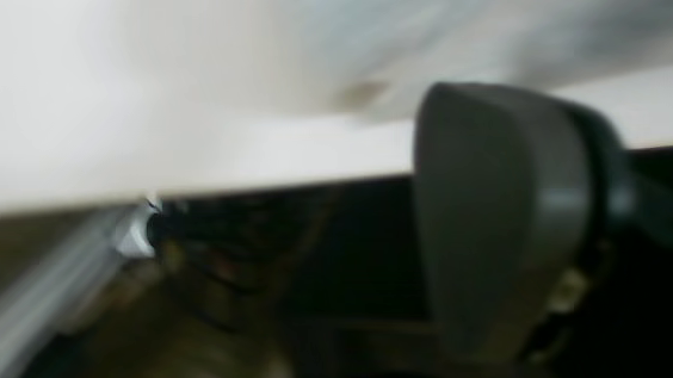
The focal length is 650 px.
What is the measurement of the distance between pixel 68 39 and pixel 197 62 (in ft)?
0.172

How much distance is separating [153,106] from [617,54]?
5.63 inches

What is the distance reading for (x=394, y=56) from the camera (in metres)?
0.193

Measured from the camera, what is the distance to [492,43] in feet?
0.599

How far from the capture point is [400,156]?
20.8 cm

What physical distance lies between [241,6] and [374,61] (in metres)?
0.045

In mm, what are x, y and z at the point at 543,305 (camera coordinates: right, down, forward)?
(22, 13, 80)

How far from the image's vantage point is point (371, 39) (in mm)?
193

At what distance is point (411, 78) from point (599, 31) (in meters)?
0.048

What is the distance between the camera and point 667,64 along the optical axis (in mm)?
172

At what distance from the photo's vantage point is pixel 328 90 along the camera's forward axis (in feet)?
0.672

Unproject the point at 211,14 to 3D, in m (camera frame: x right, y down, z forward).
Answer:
(-0.040, -0.056, 0.204)

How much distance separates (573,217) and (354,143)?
0.458 ft

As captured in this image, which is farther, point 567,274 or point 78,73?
point 78,73

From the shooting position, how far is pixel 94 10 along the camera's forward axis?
215 mm

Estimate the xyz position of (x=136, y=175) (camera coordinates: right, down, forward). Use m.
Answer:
(-0.077, -0.005, 0.241)

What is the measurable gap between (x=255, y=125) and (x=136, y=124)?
0.157 ft

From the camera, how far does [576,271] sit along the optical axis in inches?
3.00

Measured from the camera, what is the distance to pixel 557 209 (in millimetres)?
73

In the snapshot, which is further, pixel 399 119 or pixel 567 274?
pixel 399 119
